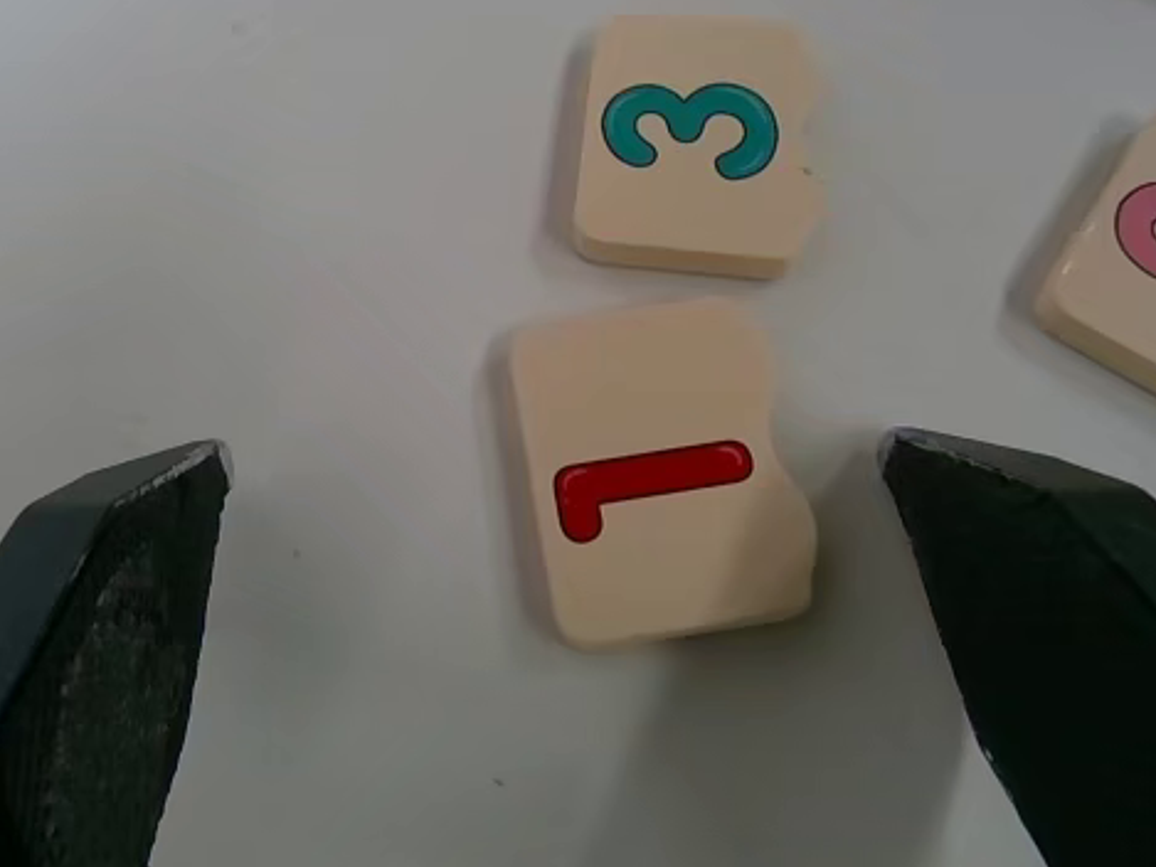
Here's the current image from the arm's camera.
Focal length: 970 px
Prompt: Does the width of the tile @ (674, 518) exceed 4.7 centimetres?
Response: Nope

